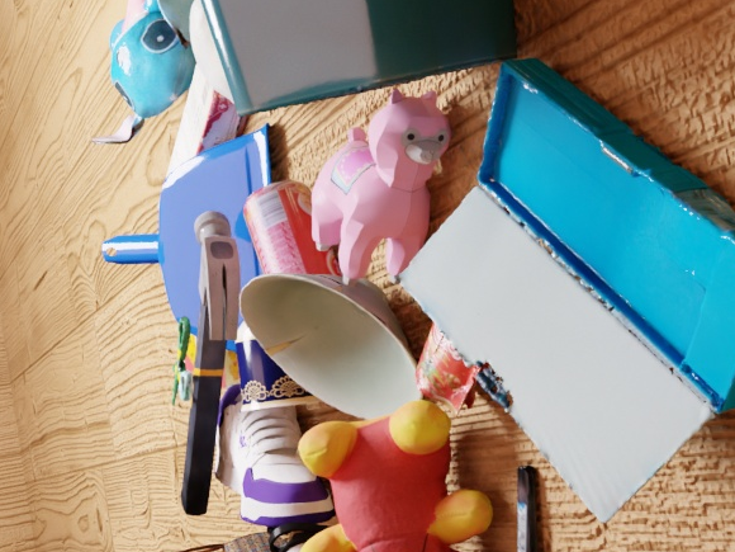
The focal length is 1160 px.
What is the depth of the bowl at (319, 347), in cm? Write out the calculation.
Edge pixels: (242, 291), (420, 398)
True span parallel to the image plane ≈ 17.0 cm
Apparent span = √((420 − 242)² + (398 − 291)²) = 208 px
Depth = focal length × true span / apparent span = 1160 × 17.0 / 208 = 94.8 cm
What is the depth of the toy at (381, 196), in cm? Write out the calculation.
Edge pixels: (393, 88), (347, 282)
True span parallel to the image plane ≈ 15.1 cm
Apparent span = √((393 − 347)² + (282 − 88)²) = 199 px
Depth = focal length × true span / apparent span = 1160 × 15.1 / 199 = 88.0 cm
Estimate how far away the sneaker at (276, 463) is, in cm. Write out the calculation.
Edge pixels: (237, 400), (290, 525)
True span parallel to the image plane ≈ 13.3 cm
Apparent span = √((290 − 237)² + (525 − 400)²) = 136 px
Depth = focal length × true span / apparent span = 1160 × 13.3 / 136 = 113.4 cm
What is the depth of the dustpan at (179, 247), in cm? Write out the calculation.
Edge pixels: (128, 264), (267, 126)
True span parallel to the image plane ≈ 20.6 cm
Apparent span = √((267 − 128)² + (264 − 126)²) = 196 px
Depth = focal length × true span / apparent span = 1160 × 20.6 / 196 = 121.9 cm
